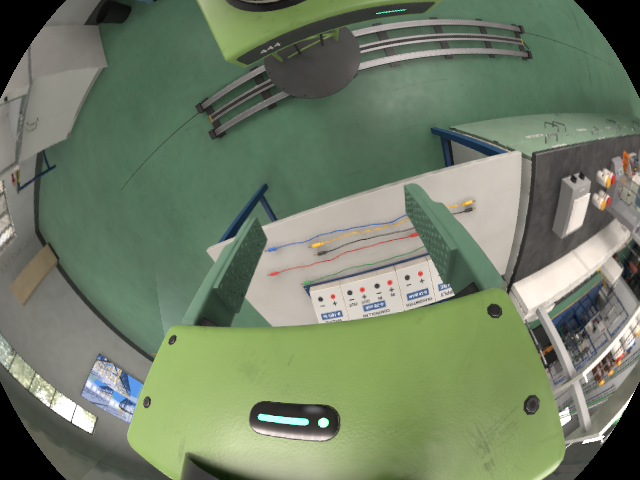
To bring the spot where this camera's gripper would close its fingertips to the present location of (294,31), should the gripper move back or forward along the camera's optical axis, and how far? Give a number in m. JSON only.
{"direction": "forward", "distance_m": 0.051}

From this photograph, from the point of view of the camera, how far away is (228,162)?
1367 millimetres

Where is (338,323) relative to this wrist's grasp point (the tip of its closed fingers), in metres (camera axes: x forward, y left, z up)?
(-0.096, 0.003, -0.038)

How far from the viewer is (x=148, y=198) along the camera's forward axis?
1547mm

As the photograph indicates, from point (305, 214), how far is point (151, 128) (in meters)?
1.65

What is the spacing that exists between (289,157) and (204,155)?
66.5cm

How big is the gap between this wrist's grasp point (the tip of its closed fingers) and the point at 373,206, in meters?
0.54

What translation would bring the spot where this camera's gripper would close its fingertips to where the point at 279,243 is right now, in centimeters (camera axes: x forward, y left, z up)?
(61.5, 15.5, -3.1)

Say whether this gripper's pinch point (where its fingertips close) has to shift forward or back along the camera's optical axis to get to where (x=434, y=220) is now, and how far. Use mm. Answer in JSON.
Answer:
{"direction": "back", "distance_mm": 55}

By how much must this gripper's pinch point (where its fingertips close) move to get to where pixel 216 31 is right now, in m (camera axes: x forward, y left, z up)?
(0.030, 0.162, 0.294)

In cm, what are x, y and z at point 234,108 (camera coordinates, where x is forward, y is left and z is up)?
(113.9, 57.2, 87.9)

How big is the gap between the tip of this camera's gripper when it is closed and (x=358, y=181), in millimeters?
1355

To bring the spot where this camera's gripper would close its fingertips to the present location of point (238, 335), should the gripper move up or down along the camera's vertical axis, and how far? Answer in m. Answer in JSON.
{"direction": "down", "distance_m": 0.045}

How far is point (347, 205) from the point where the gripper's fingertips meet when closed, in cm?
52.8

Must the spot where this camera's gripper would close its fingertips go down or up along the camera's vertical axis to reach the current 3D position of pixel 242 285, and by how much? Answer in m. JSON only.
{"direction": "down", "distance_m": 0.044}

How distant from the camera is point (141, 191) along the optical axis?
1.50 m

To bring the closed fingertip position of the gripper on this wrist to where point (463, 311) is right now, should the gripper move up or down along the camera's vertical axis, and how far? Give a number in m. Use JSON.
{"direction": "down", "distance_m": 0.035}

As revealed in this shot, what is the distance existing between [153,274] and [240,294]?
3.07 m

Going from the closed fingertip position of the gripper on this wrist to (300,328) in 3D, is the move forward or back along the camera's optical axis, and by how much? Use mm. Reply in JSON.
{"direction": "back", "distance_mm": 95}

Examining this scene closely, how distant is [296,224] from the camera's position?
71.0 cm
